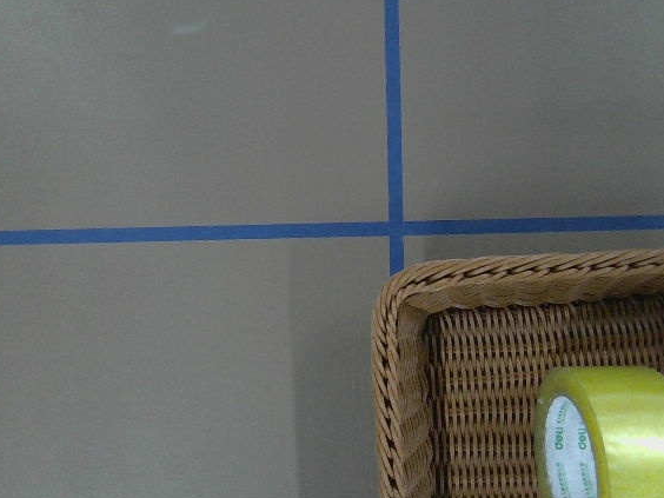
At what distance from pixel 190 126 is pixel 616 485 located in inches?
13.28

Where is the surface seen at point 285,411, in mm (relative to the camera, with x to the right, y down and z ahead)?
(-33, 116, 389)

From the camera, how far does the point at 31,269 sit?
0.395 metres

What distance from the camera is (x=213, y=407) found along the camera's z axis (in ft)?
1.282

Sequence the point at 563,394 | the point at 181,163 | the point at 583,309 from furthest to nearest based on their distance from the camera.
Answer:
the point at 181,163, the point at 583,309, the point at 563,394

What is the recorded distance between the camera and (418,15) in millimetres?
384

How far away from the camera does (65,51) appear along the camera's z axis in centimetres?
39.3

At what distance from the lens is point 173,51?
390 mm

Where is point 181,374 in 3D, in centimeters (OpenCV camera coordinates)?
(-10.7, 9.0, 39.1)

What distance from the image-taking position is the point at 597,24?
37.9 cm

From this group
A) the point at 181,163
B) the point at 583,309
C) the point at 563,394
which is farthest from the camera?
the point at 181,163

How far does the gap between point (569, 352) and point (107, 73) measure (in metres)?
0.375

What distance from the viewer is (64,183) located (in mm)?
394

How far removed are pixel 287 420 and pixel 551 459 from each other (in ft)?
0.576

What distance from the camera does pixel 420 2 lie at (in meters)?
0.384

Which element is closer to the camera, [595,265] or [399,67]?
[595,265]

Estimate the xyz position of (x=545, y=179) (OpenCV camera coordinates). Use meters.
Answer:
(0.150, -0.049, 0.382)

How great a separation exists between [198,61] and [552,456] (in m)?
0.351

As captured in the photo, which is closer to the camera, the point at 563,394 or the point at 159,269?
the point at 563,394

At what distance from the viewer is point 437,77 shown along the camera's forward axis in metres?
0.384

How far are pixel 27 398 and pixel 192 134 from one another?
22.3 cm

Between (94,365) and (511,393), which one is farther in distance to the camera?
(94,365)

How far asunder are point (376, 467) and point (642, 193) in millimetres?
269
